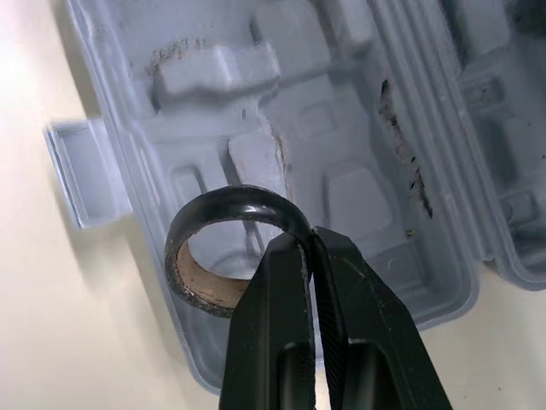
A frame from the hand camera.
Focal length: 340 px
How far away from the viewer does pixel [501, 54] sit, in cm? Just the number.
13.8

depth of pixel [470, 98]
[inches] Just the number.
5.5

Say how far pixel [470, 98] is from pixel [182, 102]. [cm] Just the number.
12.0

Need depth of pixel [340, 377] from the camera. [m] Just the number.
0.063

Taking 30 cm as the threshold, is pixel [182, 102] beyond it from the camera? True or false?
False.

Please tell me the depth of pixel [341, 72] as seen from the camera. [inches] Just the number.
5.4

